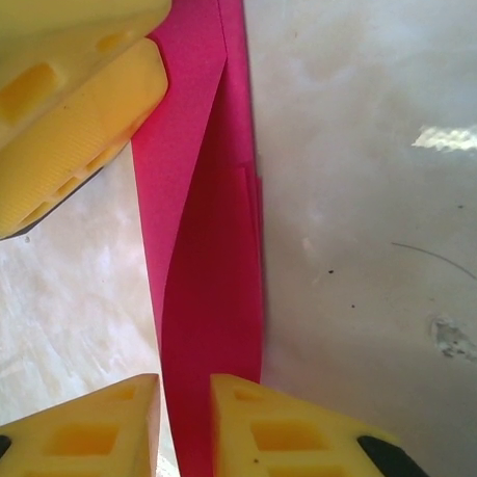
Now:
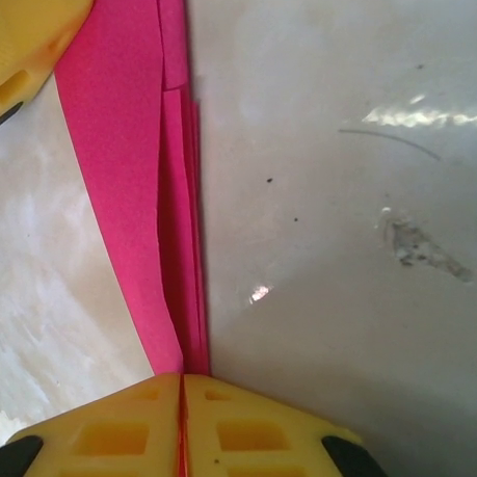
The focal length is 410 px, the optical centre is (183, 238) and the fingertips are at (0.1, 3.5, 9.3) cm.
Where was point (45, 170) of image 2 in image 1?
[123, 230]
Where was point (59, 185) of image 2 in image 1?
[136, 245]
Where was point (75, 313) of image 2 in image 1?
[144, 353]
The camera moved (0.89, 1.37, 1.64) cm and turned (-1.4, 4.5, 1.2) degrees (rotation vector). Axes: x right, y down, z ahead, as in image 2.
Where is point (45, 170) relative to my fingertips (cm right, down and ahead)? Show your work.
Same point in image 1: (123, 230)
Lens distortion: small
Corrected for the turn = (123, 230) rotated by (1.4, -4.5, -1.2) degrees = (89, 221)
Shift in y = 221 - 170 = 51 px
Pixels from centre = 221 - 238 = -17 px
Depth = (focal length × move down - pixels from centre × move ahead) / shift = (410 × 1.37 - (-17) × 1.64) / 51 = (561.7 - (-27.88)) / 51 = 589.58 / 51 = 11.6 cm
Right of the camera = (x - centre x) × depth / focal length = (45 - 183) × 11.6 / 410 = -3.9 cm
Down from the camera = (y - centre y) × depth / focal length = (170 - 238) × 11.6 / 410 = -1.9 cm
Offset = (right, down, depth) - fingertips = (-3.9, -1.9, 11.6) - (0.1, 3.5, 9.3) = (-4.0, -5.4, 2.3) cm
Between the fingers? no
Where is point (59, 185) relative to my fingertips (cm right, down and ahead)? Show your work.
Same point in image 1: (136, 245)
Lens distortion: small
Corrected for the turn = (136, 245) rotated by (1.4, -4.5, -1.2) degrees = (103, 236)
Shift in y = 236 - 185 = 51 px
Pixels from centre = 236 - 238 = -2 px
Depth = (focal length × move down - pixels from centre × move ahead) / shift = (410 × 1.37 - (-2) × 1.64) / 51 = (561.7 - (-3.28)) / 51 = 564.98 / 51 = 11.1 cm
Right of the camera = (x - centre x) × depth / focal length = (59 - 183) × 11.1 / 410 = -3.4 cm
Down from the camera = (y - centre y) × depth / focal length = (185 - 238) × 11.1 / 410 = -1.4 cm
Offset = (right, down, depth) - fingertips = (-3.4, -1.4, 11.1) - (0.1, 3.5, 9.3) = (-3.5, -4.9, 1.8) cm
Between the fingers? no
